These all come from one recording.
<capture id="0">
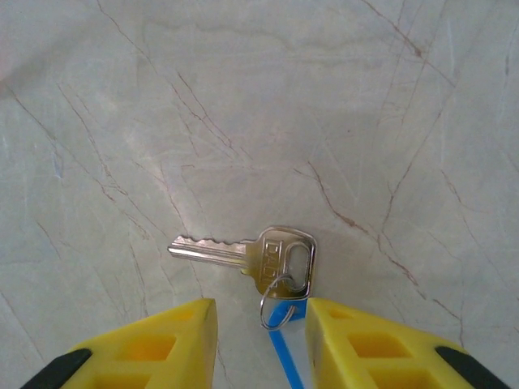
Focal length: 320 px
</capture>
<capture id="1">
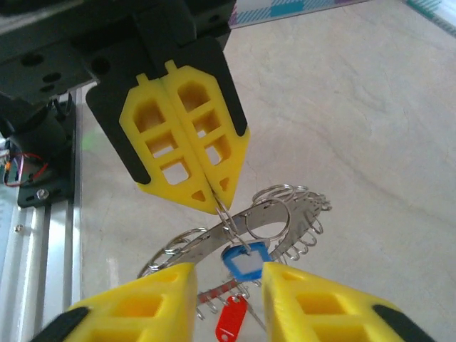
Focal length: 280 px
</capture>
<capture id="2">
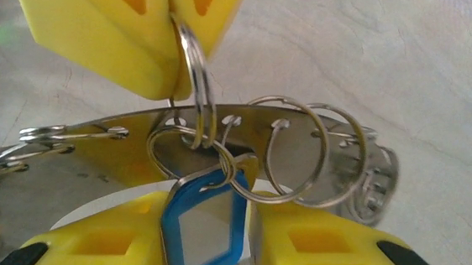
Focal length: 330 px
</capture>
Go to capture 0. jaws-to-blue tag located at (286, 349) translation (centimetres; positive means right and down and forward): [+1, +3, +1]
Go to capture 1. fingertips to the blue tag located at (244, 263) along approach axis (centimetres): 3
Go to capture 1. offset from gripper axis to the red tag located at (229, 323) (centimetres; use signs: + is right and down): [+0, +18]
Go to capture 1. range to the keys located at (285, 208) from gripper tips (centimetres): 6
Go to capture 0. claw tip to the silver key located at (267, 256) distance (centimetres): 2
